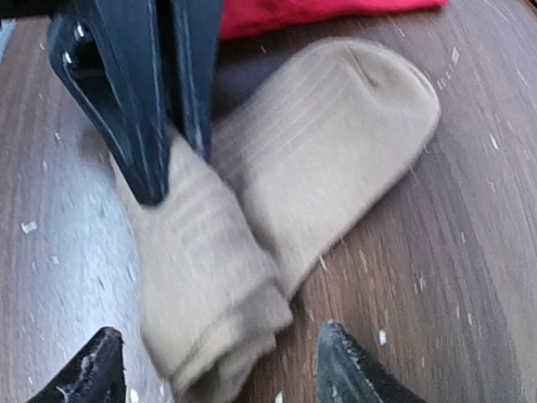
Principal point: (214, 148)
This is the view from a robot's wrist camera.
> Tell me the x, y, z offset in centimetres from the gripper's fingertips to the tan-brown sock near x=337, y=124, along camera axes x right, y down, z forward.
(5.2, -6.5, 6.1)
